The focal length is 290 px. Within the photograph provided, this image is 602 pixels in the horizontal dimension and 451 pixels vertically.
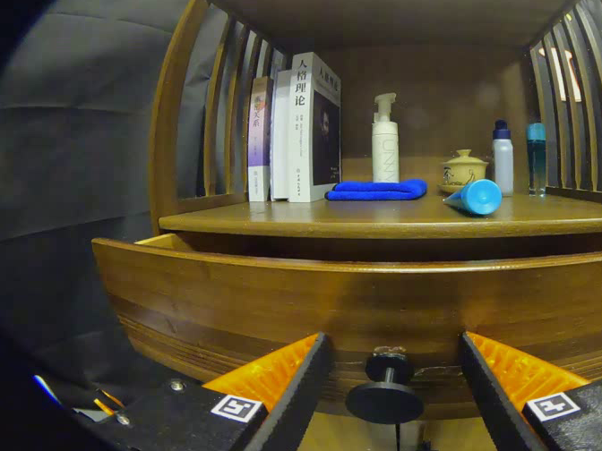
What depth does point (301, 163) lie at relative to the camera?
0.420 m

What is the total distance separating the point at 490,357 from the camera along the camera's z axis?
9.9 cm

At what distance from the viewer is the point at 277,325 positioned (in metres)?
0.164

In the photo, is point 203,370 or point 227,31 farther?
point 227,31

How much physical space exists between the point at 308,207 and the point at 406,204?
0.118 metres

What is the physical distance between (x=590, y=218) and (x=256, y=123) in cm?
47.2

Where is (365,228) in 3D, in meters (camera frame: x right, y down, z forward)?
(0.048, 0.003, 0.219)

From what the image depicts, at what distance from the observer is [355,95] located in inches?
21.21

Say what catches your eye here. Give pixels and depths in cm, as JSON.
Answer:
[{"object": "round black knob", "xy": [386, 394], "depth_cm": 10.4}, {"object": "part-open curved brown wooden drawer", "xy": [404, 301], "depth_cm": 13.3}]

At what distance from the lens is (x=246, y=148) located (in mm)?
473

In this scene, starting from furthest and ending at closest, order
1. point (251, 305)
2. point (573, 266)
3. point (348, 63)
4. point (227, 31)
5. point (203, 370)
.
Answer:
point (348, 63)
point (227, 31)
point (203, 370)
point (251, 305)
point (573, 266)

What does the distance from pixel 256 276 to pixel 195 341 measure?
0.319 ft

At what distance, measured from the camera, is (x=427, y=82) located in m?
0.477

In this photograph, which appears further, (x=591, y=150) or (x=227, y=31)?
(x=227, y=31)

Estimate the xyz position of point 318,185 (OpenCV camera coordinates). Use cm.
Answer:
(2.6, -7.0, 45.1)

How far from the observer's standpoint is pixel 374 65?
0.511m

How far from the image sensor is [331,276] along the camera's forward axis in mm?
144

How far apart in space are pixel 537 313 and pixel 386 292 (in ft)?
0.274
